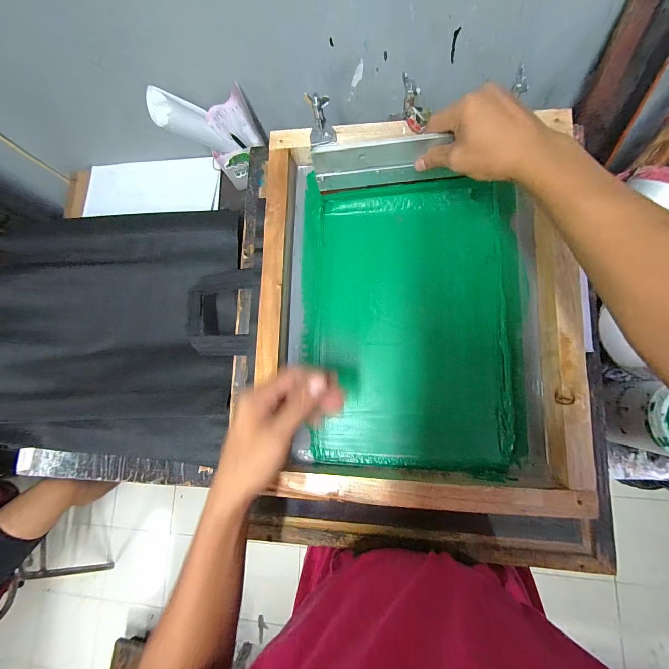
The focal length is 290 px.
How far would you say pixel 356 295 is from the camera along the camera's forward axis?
43.3 cm

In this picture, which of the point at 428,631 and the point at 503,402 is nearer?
the point at 428,631

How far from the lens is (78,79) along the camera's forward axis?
71.2 centimetres

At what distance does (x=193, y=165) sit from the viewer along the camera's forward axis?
65.3cm

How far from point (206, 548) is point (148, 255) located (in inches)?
19.40

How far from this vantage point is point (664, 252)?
0.694 ft

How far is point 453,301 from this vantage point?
16.78 inches

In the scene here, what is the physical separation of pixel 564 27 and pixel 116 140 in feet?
3.32

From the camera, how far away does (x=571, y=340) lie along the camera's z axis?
356 millimetres

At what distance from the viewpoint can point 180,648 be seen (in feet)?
0.84

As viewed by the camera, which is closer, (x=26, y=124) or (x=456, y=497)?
(x=456, y=497)

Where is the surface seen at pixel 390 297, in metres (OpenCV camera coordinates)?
(0.082, -0.055, 0.432)

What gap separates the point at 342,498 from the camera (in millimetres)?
359

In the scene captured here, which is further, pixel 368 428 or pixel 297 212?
pixel 297 212

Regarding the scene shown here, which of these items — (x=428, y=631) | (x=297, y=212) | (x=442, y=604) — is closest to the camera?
(x=428, y=631)

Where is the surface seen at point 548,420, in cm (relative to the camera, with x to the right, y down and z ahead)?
(27.1, 10.9, 37.3)

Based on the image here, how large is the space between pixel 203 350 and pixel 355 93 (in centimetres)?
50.4

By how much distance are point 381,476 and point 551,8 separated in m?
0.65

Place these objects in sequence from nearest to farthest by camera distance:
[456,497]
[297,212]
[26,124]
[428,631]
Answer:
1. [428,631]
2. [456,497]
3. [297,212]
4. [26,124]

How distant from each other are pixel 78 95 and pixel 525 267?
106.6cm

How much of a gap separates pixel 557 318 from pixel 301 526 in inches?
16.97

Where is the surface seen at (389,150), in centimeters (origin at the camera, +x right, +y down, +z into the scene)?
(6.5, -21.7, 34.7)

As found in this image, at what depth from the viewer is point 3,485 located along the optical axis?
3.928 feet
